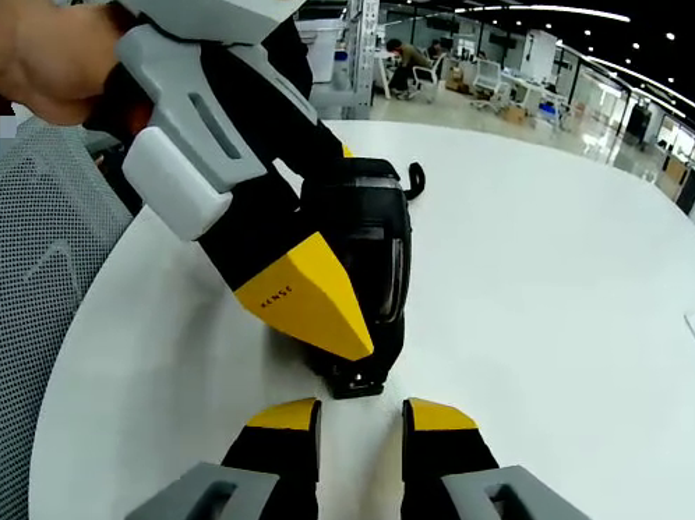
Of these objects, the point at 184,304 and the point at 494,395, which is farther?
the point at 184,304

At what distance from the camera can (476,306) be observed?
0.17m

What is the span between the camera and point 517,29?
357.7cm

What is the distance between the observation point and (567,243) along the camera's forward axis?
0.764 ft

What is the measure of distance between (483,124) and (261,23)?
362.2 centimetres

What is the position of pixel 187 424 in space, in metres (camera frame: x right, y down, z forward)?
(-0.078, 0.079, 0.112)

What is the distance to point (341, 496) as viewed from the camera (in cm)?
9.4

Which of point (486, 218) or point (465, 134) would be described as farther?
point (465, 134)

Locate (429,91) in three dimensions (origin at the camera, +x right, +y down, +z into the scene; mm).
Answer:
(1024, -2168, 3242)

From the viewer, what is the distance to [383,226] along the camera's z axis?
100 mm

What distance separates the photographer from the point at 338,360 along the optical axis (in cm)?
12.7

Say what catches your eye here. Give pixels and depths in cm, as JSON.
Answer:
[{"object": "black tape measure", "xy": [366, 250], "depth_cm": 10.0}]

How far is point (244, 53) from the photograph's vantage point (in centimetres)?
10.7

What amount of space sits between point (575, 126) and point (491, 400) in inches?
210.68

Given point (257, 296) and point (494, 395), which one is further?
point (494, 395)

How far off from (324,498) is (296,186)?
0.26 metres

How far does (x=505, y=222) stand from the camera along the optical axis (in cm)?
24.8

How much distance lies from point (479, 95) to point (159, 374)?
467.0 centimetres
